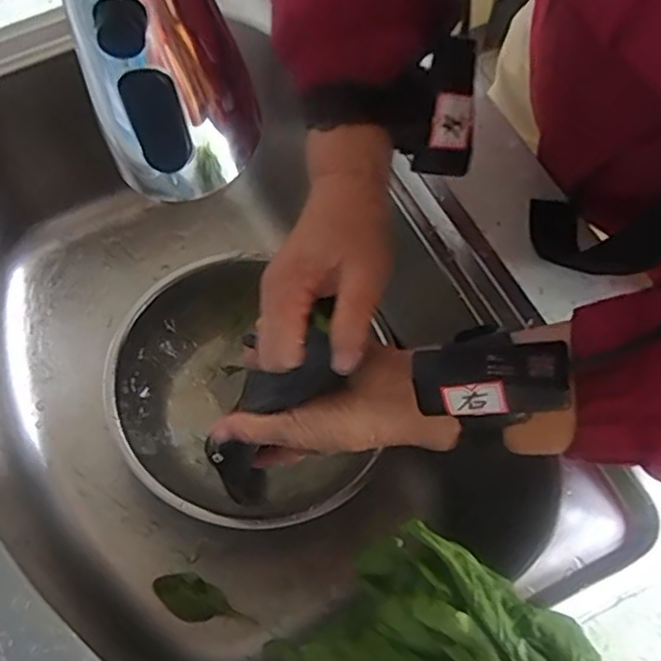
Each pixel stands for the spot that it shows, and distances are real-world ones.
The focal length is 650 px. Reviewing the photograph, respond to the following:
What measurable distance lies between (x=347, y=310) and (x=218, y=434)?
12.9 centimetres

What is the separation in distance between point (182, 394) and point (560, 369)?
0.346 metres

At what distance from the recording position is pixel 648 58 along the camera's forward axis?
0.231 m

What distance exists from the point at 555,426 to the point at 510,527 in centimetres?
9.0

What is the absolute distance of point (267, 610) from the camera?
0.518m

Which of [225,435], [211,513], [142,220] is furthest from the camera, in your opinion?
[142,220]

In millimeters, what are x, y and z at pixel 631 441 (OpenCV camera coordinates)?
(141, 56, 340)

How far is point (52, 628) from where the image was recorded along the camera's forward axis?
12.99 inches

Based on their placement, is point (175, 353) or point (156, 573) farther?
point (175, 353)

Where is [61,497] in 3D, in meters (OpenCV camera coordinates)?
(-0.238, 0.147, 0.531)

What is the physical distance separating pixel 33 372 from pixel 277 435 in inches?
12.30

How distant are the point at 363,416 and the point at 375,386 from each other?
0.066ft

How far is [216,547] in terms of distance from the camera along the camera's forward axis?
54.6 cm

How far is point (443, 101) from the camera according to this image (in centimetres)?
39.2

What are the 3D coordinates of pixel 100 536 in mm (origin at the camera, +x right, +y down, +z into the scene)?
(-200, 179, 524)

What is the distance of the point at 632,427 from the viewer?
0.335 m

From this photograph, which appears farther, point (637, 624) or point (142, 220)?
point (142, 220)

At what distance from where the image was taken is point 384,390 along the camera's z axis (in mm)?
390

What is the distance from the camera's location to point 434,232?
48.8cm

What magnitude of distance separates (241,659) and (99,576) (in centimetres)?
13.6

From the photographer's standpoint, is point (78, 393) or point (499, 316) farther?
point (78, 393)

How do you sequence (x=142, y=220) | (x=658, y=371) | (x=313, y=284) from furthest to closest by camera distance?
(x=142, y=220) → (x=313, y=284) → (x=658, y=371)

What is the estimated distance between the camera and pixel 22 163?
2.012ft
